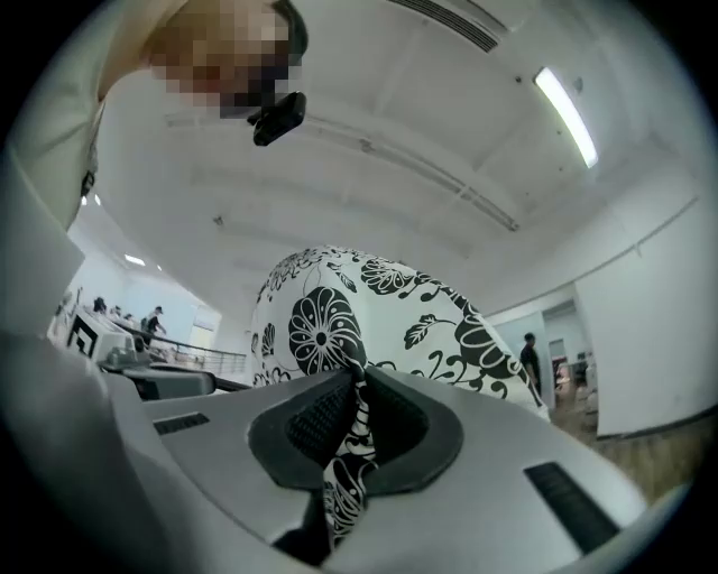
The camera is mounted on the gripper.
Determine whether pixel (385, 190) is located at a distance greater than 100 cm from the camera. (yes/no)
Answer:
yes
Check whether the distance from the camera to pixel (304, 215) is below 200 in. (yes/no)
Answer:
yes
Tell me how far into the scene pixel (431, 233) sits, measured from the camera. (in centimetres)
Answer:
318.4 cm
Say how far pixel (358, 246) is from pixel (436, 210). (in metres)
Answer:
1.819 m
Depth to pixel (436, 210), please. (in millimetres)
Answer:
2652 mm
